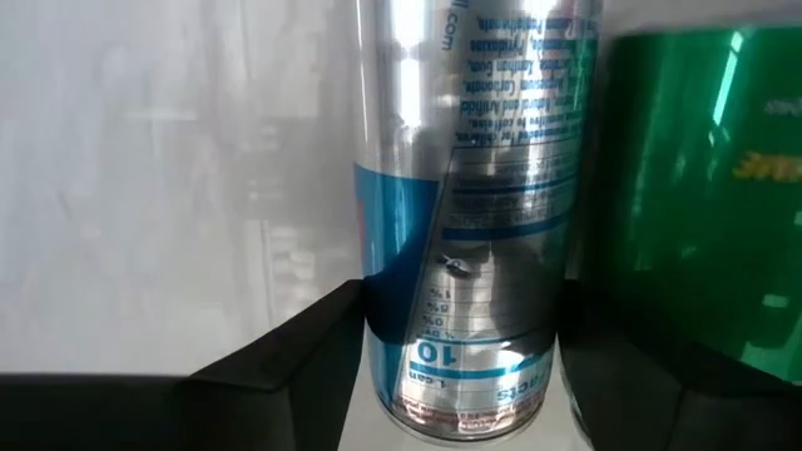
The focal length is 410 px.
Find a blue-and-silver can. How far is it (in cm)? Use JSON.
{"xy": [478, 70], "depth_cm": 7.0}
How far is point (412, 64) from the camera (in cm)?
7.2
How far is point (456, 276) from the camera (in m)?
0.083
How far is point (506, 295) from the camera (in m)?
0.085
